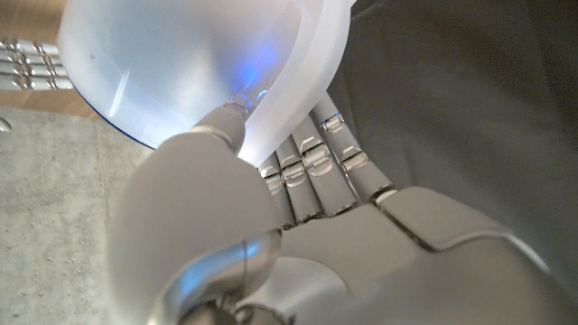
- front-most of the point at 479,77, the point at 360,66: point at 479,77
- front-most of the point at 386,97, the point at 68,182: point at 386,97
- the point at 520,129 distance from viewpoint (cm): 32
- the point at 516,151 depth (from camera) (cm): 32
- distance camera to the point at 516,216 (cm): 32
